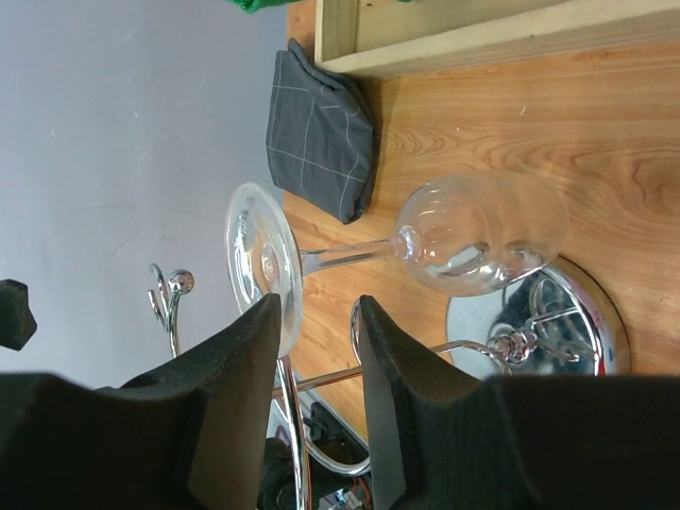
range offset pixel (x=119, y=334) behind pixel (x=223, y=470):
59.5 cm.
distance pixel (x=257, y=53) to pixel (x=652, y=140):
59.0 cm.
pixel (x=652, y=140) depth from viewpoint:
24.8 cm.
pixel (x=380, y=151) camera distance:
46.5 cm.
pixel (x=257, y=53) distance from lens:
67.1 cm.
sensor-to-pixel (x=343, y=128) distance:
45.8 cm.
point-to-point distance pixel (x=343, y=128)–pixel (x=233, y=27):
32.9 cm.
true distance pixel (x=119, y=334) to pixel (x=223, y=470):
68.8 cm.
